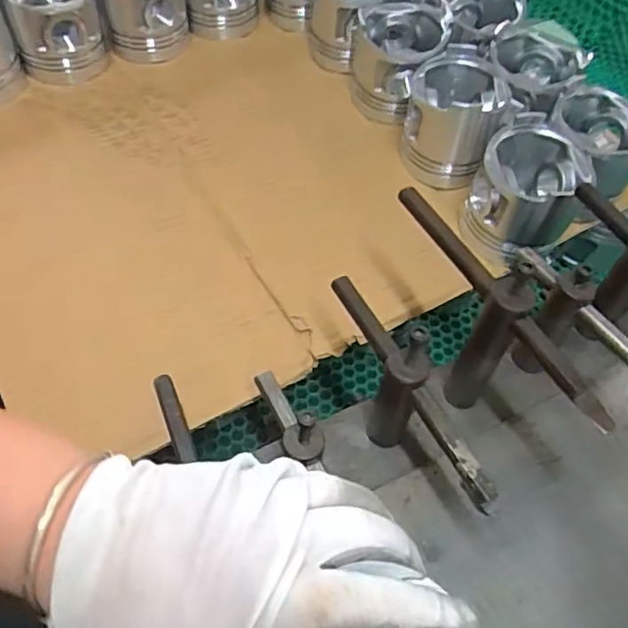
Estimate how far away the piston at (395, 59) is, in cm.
57.9
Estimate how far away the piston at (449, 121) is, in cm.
53.3
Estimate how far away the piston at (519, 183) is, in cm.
47.9
